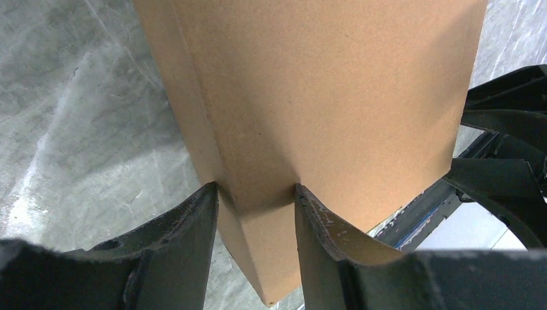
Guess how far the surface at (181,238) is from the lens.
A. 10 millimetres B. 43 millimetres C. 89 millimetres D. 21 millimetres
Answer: C. 89 millimetres
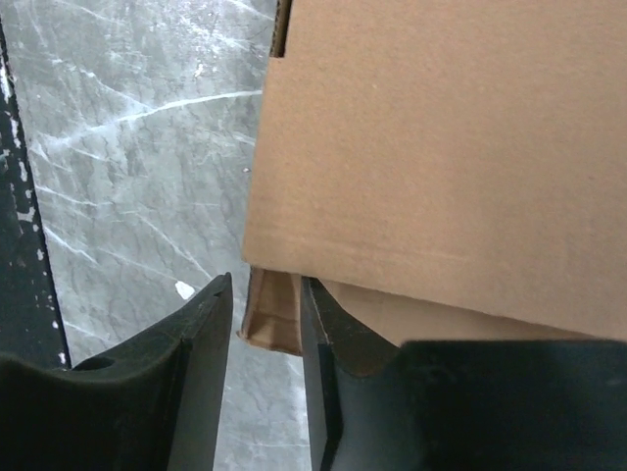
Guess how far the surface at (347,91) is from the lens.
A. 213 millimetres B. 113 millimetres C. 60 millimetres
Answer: B. 113 millimetres
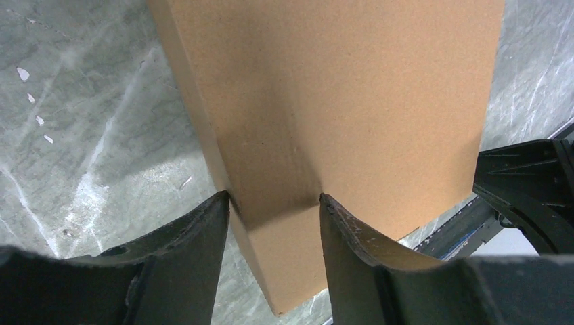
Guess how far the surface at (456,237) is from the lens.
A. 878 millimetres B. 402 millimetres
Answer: B. 402 millimetres
